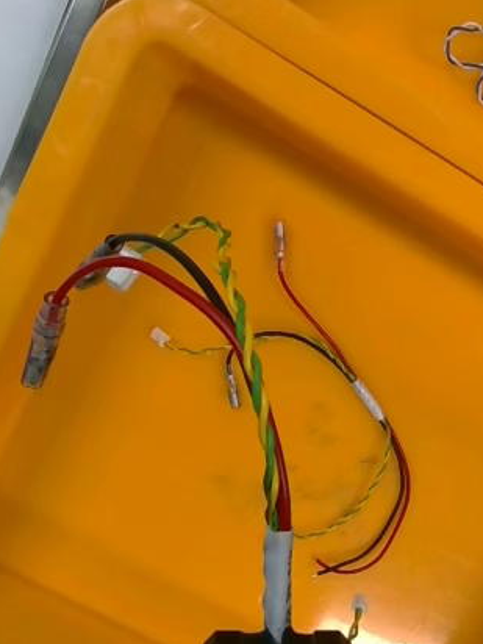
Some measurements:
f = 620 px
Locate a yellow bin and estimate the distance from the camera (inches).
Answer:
<74, 540>, 13 inches
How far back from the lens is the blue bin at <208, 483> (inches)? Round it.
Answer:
I can't answer that: there isn't a blue bin in the photo.
